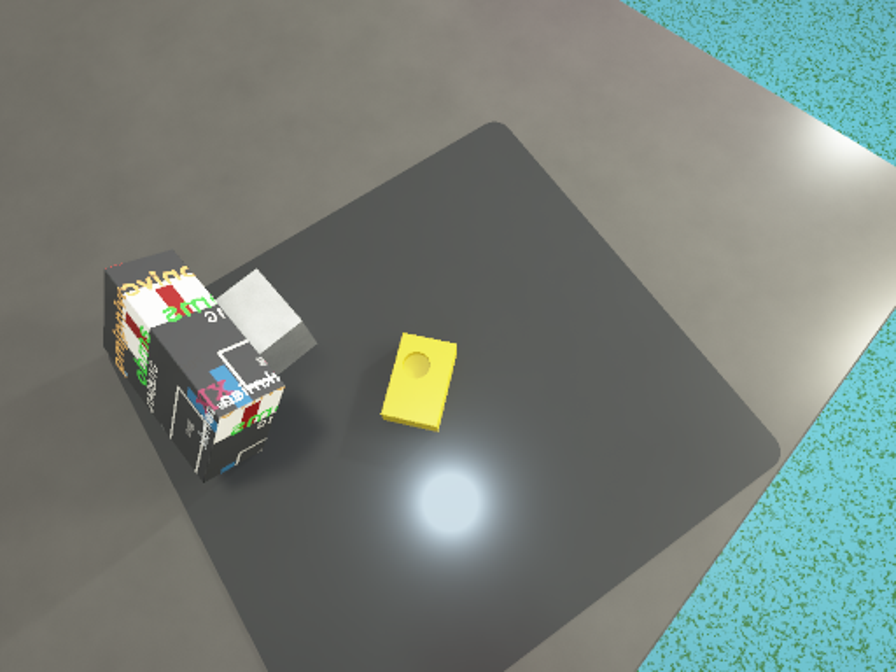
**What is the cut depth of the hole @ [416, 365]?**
6 mm

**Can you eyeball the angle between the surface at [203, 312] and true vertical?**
58°

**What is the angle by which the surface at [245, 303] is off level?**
0°

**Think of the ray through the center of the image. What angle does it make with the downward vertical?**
20°

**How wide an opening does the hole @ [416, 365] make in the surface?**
20 mm

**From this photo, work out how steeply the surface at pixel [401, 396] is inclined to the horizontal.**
0°

